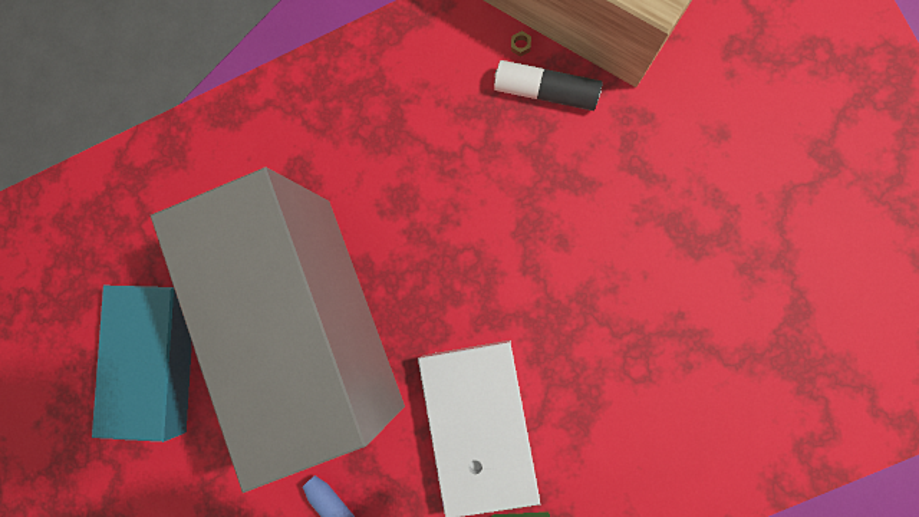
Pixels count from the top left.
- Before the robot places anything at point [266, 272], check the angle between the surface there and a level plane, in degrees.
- approx. 0°
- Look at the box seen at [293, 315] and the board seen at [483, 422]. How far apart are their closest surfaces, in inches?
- approx. 0.5 inches
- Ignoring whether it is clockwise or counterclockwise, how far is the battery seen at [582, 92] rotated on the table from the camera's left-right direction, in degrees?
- approx. 14°
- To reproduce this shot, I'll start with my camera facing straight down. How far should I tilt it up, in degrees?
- approx. 7°
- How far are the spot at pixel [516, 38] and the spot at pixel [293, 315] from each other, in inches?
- approx. 6.8 inches
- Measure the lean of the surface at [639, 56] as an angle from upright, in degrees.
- approx. 0°
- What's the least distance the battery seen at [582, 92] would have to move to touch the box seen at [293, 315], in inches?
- approx. 3.9 inches
